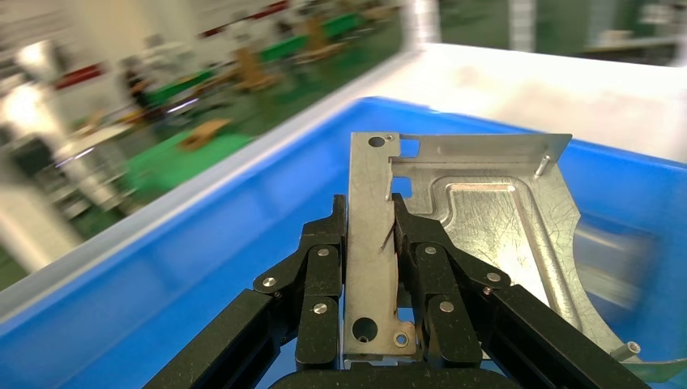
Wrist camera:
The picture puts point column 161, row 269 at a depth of 38.7 centimeters.
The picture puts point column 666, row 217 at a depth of 29.2 centimeters.
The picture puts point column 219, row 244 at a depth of 42.3 centimeters.
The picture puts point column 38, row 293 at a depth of 44.2 centimeters.
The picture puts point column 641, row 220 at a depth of 30.9 centimeters.
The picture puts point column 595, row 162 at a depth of 33.0 centimeters.
